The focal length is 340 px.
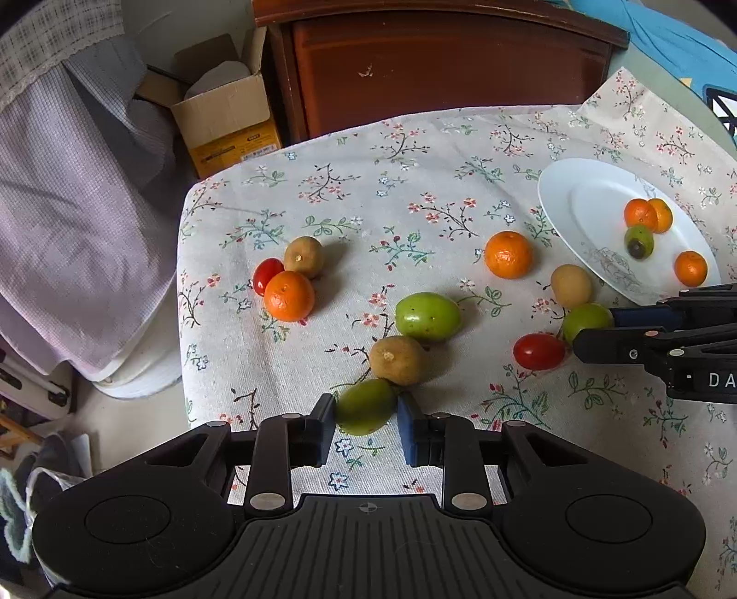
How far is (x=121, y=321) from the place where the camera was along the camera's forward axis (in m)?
0.391

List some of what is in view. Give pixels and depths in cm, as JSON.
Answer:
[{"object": "brown kiwi", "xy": [399, 360], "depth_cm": 16.4}, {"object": "green fruit", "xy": [364, 408], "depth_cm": 13.9}]

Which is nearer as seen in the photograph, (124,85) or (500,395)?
(500,395)

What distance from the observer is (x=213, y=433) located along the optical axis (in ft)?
0.287

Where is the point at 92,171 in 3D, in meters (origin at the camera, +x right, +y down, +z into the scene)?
(-0.309, -0.164, 0.264)

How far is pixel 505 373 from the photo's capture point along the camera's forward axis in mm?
180

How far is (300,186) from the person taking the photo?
0.283 meters

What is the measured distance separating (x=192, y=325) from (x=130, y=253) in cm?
26.3

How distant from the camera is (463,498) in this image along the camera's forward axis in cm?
6.2

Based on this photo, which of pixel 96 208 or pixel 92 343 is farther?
pixel 92 343

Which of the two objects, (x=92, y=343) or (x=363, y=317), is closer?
(x=363, y=317)

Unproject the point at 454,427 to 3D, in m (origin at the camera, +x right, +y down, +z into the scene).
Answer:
(0.025, 0.032, 0.095)

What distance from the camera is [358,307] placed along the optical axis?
21.0 centimetres

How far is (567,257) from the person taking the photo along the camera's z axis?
8.92 inches

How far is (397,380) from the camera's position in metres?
0.165

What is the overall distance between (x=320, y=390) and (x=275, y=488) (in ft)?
0.374

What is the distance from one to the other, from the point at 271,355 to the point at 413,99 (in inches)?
11.91

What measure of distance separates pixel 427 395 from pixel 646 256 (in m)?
0.208
